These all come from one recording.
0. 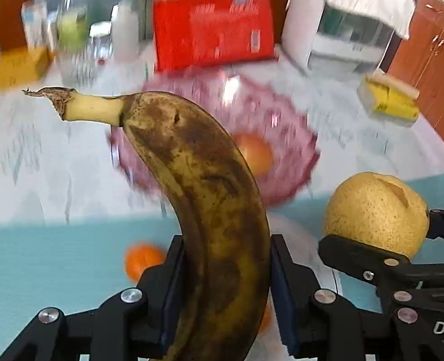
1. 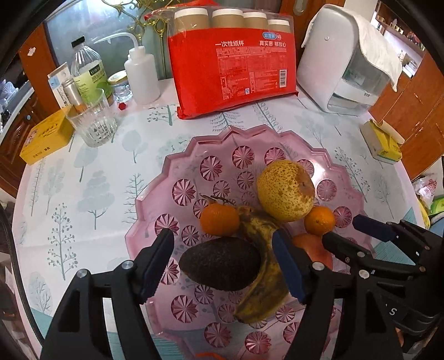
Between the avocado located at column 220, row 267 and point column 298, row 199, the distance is 9.9 centimeters.
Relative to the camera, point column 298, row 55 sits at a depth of 33.1 centimeters.
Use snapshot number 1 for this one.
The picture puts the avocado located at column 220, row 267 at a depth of 13.7 centimeters.
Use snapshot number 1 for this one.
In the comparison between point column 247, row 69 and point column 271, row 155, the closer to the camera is point column 271, row 155.
